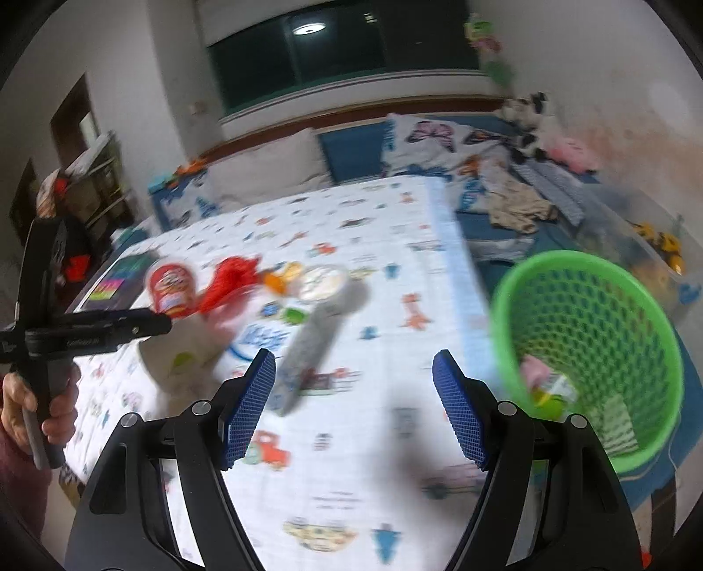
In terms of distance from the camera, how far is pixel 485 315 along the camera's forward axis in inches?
9.60

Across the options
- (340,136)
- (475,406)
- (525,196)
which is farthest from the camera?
(340,136)

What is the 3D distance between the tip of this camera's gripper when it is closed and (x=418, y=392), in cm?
10.7

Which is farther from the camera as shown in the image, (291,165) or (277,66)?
(277,66)

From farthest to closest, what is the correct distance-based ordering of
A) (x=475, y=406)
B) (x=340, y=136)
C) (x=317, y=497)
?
(x=340, y=136), (x=317, y=497), (x=475, y=406)

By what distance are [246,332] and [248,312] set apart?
9.1cm

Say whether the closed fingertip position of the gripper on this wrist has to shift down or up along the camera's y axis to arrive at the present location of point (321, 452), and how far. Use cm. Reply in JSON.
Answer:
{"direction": "down", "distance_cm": 9.5}

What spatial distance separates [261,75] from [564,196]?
2.174m

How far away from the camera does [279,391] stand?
206 millimetres

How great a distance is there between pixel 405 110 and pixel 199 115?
1430 millimetres

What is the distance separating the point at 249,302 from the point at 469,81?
6.746 feet

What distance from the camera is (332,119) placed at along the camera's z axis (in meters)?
1.356

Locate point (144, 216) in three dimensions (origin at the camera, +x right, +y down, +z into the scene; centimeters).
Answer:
(-162.6, -51.6, 159.5)

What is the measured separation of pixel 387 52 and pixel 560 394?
2170 mm

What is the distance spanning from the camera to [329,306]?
0.269m

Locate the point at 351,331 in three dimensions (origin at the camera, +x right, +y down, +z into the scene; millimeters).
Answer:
(-2, 49, 272)

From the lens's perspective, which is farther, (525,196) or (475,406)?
(525,196)

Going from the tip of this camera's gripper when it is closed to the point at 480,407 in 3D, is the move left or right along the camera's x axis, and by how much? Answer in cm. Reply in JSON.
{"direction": "right", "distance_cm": 4.0}

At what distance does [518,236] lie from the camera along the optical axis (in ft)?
2.612

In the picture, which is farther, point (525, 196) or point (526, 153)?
point (526, 153)

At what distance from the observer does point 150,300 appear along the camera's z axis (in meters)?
0.421

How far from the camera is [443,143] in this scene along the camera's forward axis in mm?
1020

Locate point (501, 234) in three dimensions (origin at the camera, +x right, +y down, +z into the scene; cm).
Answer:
(51.6, -17.1, 83.6)

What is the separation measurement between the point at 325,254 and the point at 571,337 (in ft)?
1.338

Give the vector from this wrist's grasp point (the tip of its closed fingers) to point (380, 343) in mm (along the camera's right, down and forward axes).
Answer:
(25, 21, 124)

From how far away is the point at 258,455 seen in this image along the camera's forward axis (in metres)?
0.183

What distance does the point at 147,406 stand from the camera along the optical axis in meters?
0.231
